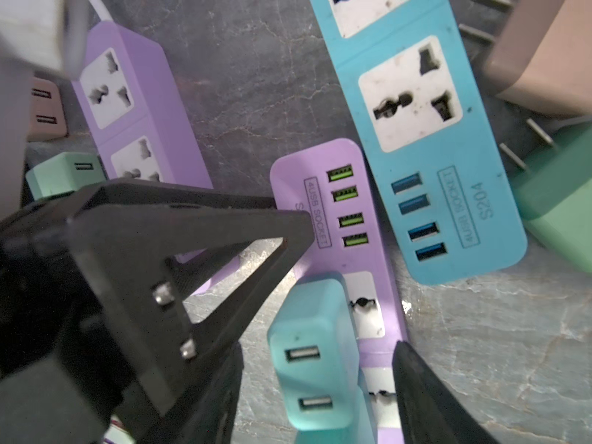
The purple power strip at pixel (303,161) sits 12.2 cm from the camera.
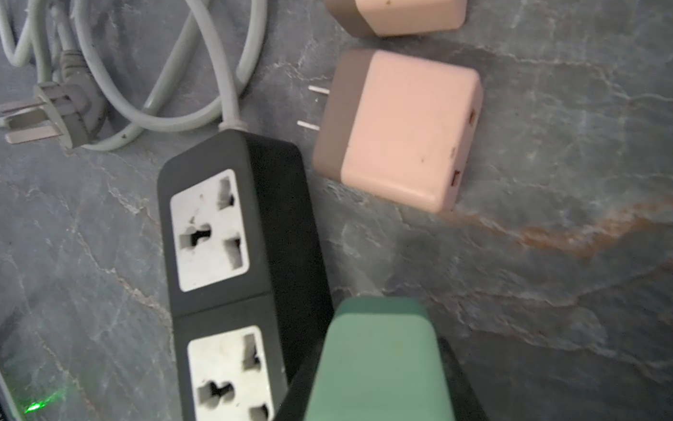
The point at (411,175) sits 9.0 cm from the camera.
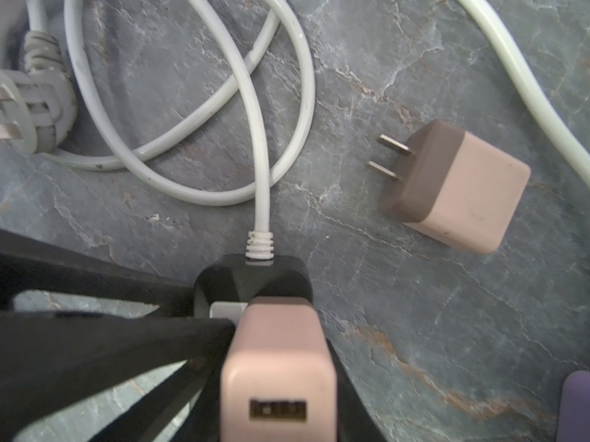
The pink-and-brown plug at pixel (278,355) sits 5.7 cm from the camera.
